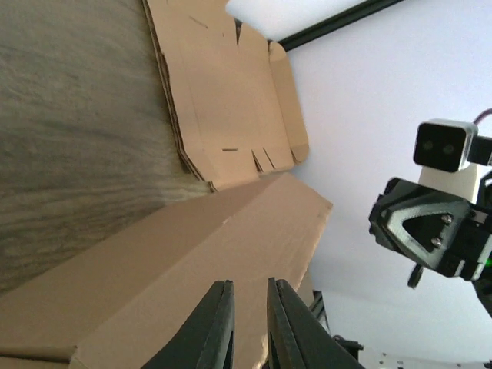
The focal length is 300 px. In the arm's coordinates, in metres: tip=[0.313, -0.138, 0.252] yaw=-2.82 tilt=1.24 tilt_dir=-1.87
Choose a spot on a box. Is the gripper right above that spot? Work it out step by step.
Box: pixel (117, 320)
Where the gripper would land: (115, 305)
Offset right in the image ≈ 0.001 m
Offset up in the image ≈ -0.006 m
Image right, in the arm's axes = (cos(yaw), sin(yaw)) = (cos(-2.82), sin(-2.82)) = (-0.949, -0.316)
Image up, in the arm's axes = (-sin(yaw), cos(yaw)) = (0.316, -0.949)
Move = offset right · image right + offset up · image up = 0.001 · (-0.949, -0.316) + (-0.006) · (0.316, -0.949) = (-0.003, 0.005) m
New position = tip + move = (0.313, -0.138) + (-0.003, 0.005) = (0.310, -0.133) m
Length of the move = √((-0.003)² + 0.005²) = 0.006 m
Lined up (within 0.02 m)? 0.006 < 0.02, so yes
